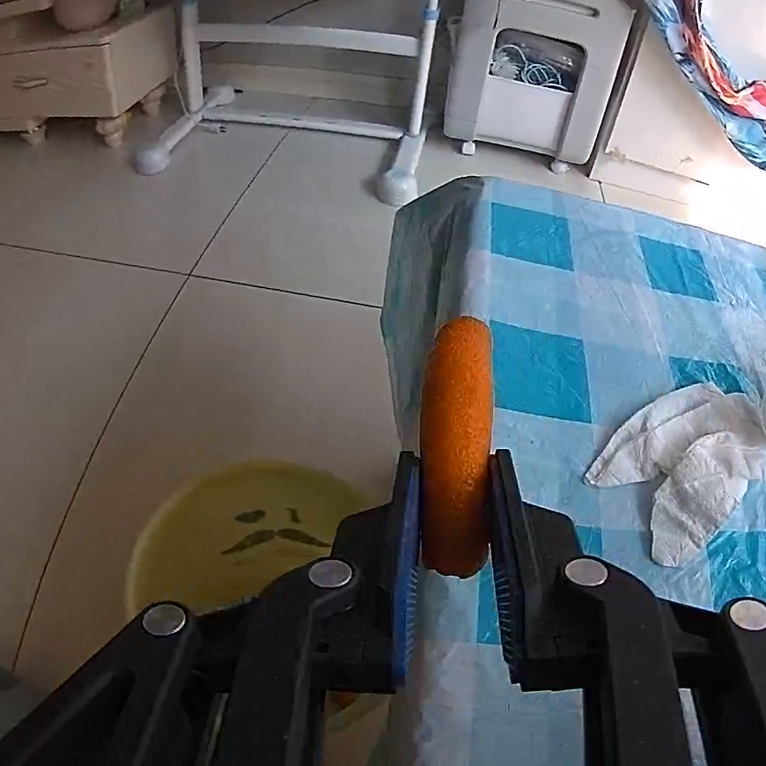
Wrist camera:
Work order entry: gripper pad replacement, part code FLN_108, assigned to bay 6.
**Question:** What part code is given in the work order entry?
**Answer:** FLN_108

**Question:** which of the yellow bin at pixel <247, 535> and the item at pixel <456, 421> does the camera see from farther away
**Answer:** The yellow bin.

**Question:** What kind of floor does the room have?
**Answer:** Pale tiles with dark joints

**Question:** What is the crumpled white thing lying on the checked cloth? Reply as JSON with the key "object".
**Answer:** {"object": "crumpled paper towel or tissue"}

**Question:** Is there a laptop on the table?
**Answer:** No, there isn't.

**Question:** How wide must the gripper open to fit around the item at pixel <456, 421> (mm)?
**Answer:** 16 millimetres.

